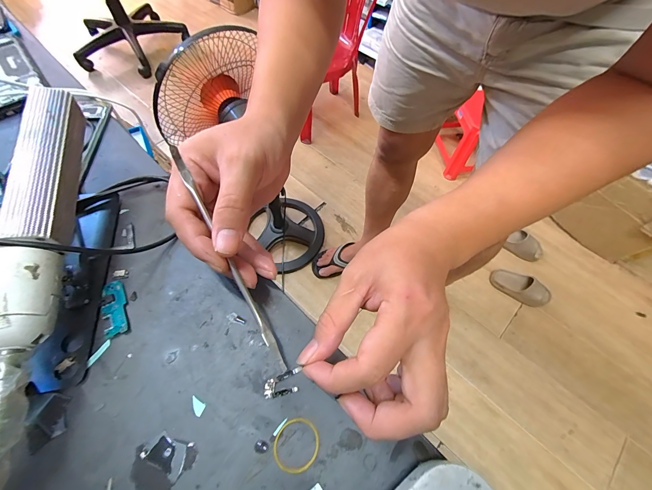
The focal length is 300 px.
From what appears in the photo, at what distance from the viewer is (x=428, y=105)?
0.593 m

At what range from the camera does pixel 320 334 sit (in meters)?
0.209

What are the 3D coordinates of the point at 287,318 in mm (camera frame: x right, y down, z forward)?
(-30, 56, 230)

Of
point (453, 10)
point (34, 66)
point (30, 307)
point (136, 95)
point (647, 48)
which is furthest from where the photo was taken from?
point (136, 95)

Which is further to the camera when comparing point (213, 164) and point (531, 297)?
point (531, 297)

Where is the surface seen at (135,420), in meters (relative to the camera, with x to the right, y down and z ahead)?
(-0.123, 0.113, 0.194)

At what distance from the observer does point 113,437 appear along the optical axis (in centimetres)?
18.9

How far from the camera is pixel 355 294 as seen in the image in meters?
0.211

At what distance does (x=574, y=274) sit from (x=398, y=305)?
4.246 feet

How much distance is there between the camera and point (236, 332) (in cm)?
22.3

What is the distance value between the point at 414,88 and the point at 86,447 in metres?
0.638

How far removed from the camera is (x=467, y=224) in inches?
9.26

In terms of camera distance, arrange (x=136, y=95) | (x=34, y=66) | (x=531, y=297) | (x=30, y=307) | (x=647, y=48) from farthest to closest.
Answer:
(x=136, y=95) → (x=531, y=297) → (x=34, y=66) → (x=647, y=48) → (x=30, y=307)

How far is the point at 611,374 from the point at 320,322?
47.27 inches

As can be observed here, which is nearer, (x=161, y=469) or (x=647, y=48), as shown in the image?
(x=161, y=469)

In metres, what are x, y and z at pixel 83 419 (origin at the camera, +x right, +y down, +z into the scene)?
(-0.155, 0.112, 0.193)

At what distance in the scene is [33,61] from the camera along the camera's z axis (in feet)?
1.206

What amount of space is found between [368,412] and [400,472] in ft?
0.146

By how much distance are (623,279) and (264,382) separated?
142.7 cm

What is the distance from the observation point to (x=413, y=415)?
166mm

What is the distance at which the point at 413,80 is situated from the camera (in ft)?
1.796

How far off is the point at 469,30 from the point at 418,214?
36.2cm

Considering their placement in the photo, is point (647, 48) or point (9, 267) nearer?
point (9, 267)
